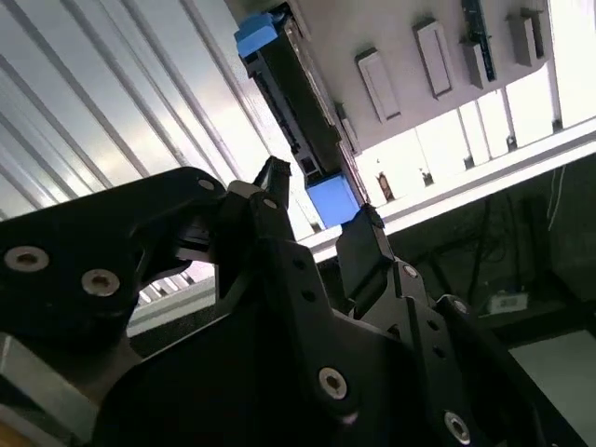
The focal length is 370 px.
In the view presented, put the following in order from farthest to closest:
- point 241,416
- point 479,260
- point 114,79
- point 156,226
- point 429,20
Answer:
point 479,260 > point 114,79 > point 429,20 > point 156,226 > point 241,416

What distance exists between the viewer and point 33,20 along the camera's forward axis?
11.07 inches

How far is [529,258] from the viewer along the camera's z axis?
1.44 metres

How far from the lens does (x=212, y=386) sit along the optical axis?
0.07 m

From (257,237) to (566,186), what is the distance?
152.9 centimetres

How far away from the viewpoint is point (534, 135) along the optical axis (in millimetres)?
332

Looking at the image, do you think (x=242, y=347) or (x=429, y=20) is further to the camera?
(x=429, y=20)

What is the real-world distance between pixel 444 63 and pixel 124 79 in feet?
0.85

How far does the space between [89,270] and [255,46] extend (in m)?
0.11

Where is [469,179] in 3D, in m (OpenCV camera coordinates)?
(0.167, -0.040, 0.355)

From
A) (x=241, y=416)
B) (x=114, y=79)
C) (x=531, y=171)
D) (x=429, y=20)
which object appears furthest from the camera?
(x=531, y=171)

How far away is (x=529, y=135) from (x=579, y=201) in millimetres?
1268

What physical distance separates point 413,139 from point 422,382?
0.29m

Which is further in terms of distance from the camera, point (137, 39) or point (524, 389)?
point (137, 39)

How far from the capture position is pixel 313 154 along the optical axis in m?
0.18

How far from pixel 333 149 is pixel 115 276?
12.5 centimetres

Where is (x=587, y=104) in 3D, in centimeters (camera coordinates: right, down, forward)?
(25.3, -10.1, 31.7)

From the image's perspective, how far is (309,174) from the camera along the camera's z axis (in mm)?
181

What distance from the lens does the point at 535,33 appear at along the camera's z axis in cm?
26.5

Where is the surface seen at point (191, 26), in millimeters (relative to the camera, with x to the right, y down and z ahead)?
(-82, -151, 284)

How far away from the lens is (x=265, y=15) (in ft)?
0.47

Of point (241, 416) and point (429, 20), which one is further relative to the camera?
point (429, 20)

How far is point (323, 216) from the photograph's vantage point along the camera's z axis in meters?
0.19
